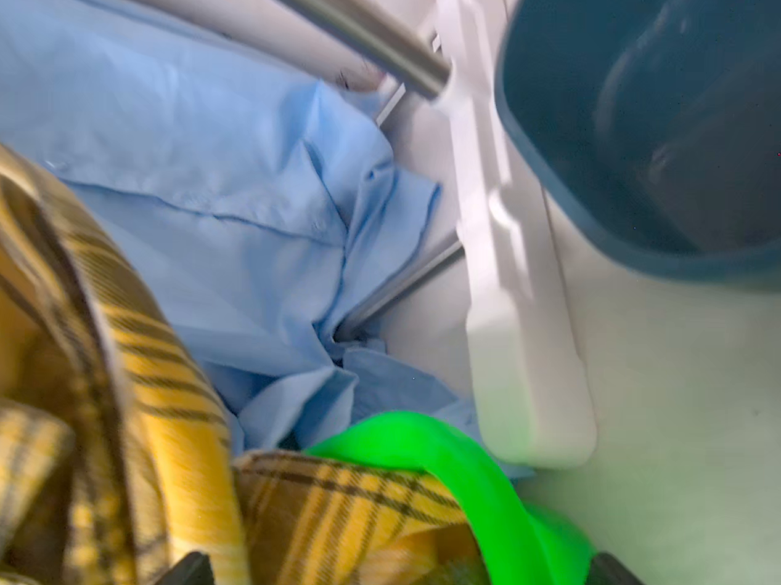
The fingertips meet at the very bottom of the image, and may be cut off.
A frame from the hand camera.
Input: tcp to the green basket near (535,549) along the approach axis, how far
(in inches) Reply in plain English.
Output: It's 0.3 inches.
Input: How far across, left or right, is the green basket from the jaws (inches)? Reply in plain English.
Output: Estimate: 1.4 inches to the right.
